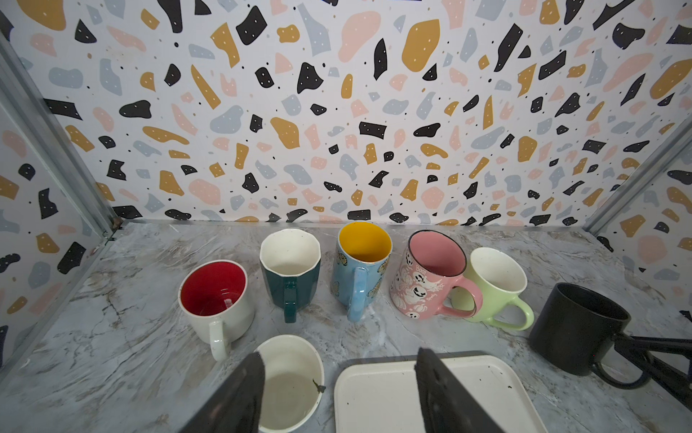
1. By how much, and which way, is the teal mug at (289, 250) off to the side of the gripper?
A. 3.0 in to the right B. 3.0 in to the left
B.
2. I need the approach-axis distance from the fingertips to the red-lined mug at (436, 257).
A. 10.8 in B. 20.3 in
A.
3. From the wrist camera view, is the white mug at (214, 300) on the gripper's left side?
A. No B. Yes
B.
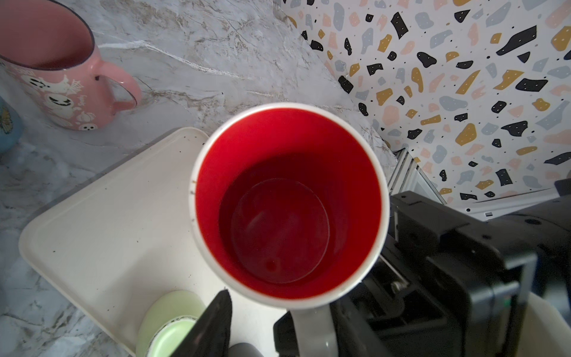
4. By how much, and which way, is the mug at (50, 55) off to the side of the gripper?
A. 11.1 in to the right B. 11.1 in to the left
B.
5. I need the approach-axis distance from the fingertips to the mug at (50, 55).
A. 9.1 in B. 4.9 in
A.
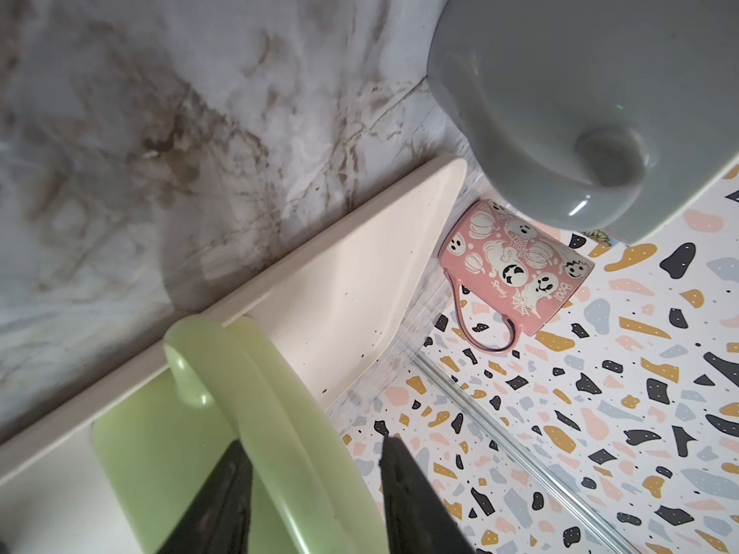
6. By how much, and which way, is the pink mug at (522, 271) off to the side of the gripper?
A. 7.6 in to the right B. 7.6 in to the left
A.
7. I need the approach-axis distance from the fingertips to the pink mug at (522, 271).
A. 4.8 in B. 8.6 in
B.
